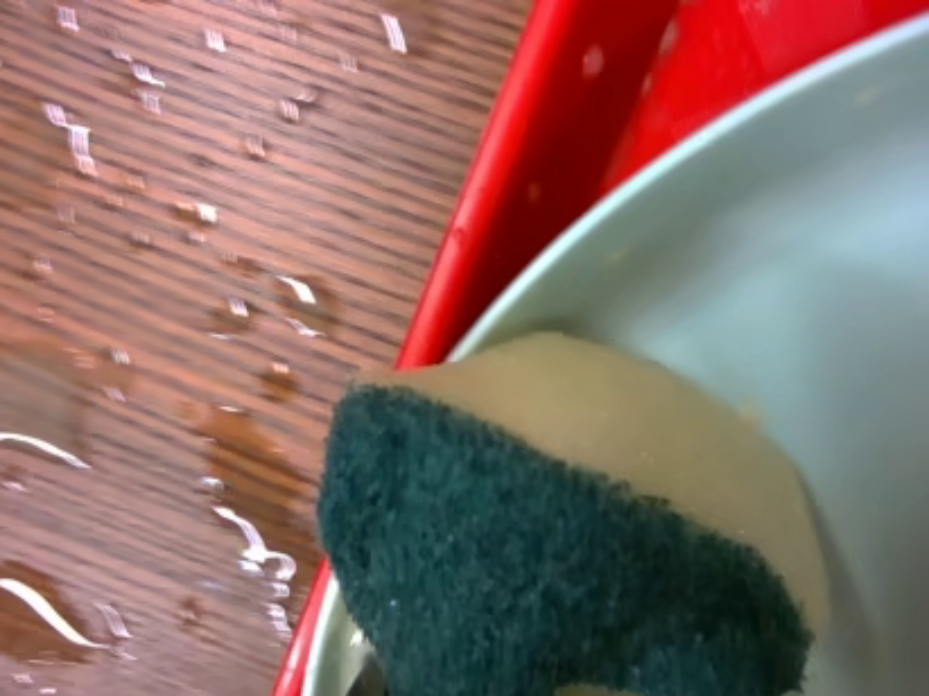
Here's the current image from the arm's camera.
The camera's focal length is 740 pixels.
The horizontal direction the sponge at pixel 568,520 must move in the image to reach the white plate at pixel 884,258 is right.
The answer for where the white plate at pixel 884,258 is vertically in the image relative to the sponge at pixel 568,520 is up.
